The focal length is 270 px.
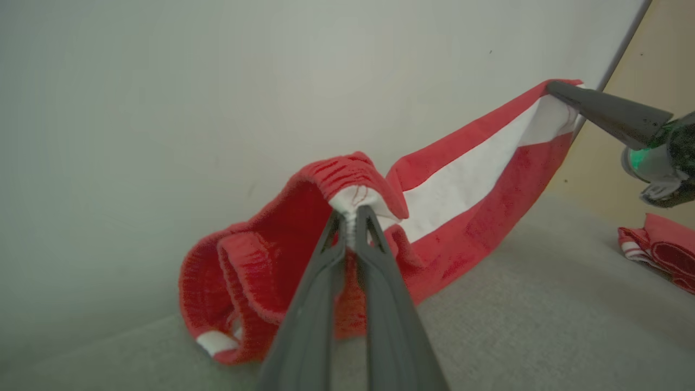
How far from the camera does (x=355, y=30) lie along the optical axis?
0.819 feet

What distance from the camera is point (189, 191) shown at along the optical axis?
23.1cm

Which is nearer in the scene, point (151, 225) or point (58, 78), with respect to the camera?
point (58, 78)

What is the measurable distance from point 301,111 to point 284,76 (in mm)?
38

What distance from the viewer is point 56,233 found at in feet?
0.599

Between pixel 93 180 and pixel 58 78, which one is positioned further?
pixel 93 180

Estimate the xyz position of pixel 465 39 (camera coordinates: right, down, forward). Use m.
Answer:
(0.162, -0.197, 0.350)

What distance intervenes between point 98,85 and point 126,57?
0.024 metres

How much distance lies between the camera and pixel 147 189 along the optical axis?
0.684 feet

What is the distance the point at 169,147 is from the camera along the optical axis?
20.3 cm

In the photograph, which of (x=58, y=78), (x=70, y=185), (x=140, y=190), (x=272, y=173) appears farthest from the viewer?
(x=272, y=173)

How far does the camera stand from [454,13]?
1.034 ft

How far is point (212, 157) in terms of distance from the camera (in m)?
0.229

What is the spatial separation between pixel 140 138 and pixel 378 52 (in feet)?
0.754

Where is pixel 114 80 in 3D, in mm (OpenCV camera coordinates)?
(-146, -68, 163)

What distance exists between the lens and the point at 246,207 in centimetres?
27.8

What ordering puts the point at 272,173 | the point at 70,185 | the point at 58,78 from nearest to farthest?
1. the point at 58,78
2. the point at 70,185
3. the point at 272,173

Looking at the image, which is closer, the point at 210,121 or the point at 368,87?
the point at 210,121

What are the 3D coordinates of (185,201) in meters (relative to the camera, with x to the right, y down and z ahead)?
(-0.140, 0.013, 0.234)

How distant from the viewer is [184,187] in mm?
226

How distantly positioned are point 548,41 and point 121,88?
2.121ft

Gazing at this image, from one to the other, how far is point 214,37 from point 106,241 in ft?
0.602

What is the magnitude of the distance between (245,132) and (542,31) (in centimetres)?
53.6
